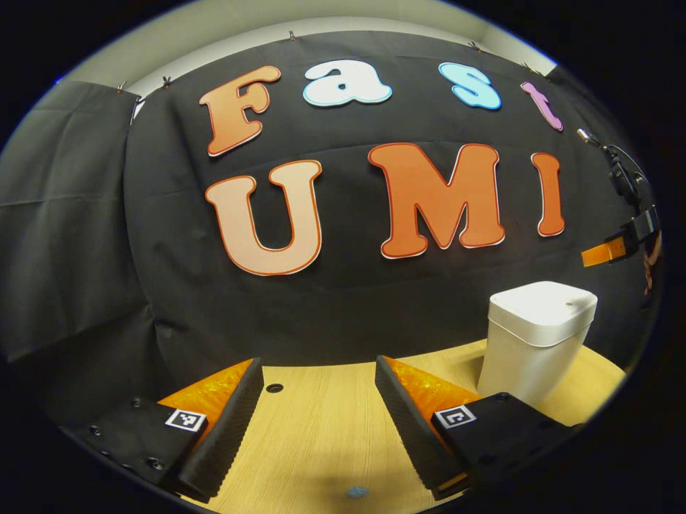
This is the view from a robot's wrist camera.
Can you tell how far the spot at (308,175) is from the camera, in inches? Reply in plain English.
19.2 inches or so.

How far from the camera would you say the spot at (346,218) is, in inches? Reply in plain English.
Somewhere near 19.7 inches.

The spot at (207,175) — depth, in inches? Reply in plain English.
Looks like 19.5 inches.

